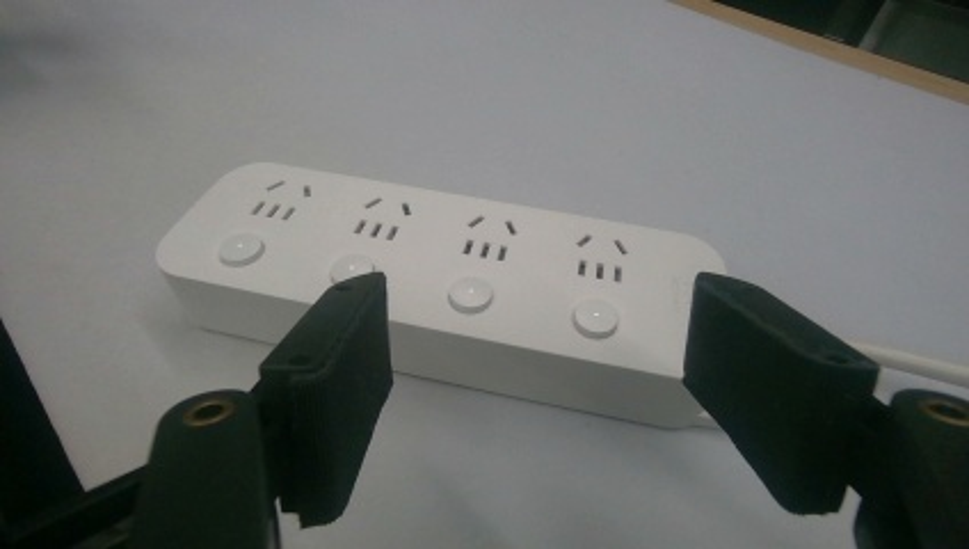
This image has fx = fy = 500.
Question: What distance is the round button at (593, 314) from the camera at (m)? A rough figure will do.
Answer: 0.16 m

